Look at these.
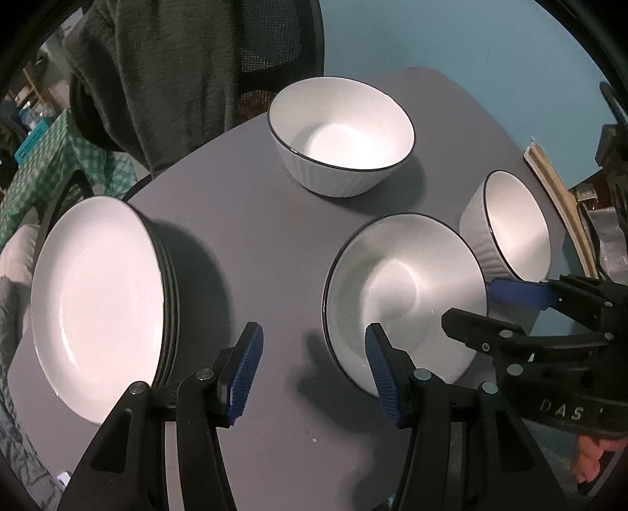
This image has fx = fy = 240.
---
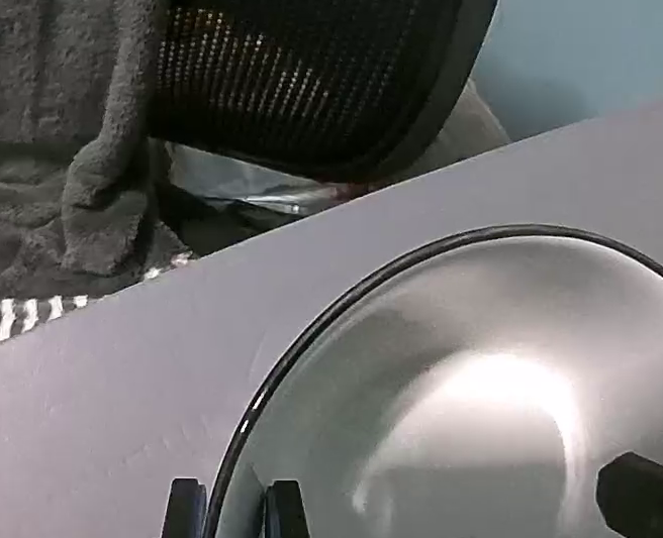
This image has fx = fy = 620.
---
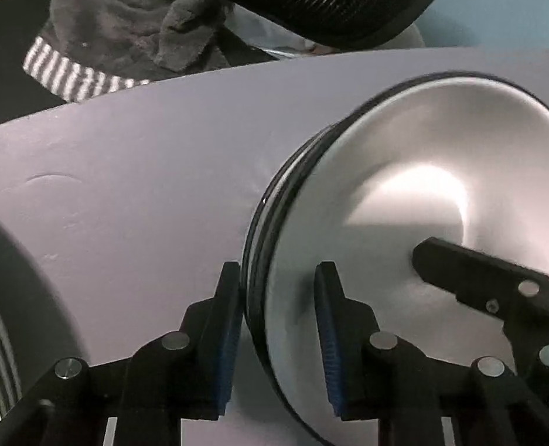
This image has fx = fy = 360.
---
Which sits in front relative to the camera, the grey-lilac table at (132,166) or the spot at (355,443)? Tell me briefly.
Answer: Should be the spot at (355,443).
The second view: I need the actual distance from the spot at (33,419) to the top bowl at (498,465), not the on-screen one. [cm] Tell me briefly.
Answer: About 12.6 cm, straight-line.
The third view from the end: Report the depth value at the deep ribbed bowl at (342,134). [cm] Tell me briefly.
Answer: 20.3 cm or so.
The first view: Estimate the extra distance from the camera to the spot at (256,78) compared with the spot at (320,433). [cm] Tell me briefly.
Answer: 12.4 cm behind.
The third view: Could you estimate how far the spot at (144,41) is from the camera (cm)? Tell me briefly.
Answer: 31.2 cm from the camera.
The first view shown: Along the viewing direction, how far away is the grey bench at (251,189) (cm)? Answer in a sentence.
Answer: Its depth is about 19.1 cm.
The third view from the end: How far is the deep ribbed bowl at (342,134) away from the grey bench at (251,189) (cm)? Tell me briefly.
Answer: About 10.0 cm.
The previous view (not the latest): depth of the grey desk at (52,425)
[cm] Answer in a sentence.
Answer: The camera is 15.8 cm from the grey desk at (52,425).
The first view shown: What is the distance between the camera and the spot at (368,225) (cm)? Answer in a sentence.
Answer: It's 13.0 cm away.
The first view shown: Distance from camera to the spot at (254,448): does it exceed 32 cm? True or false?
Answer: false
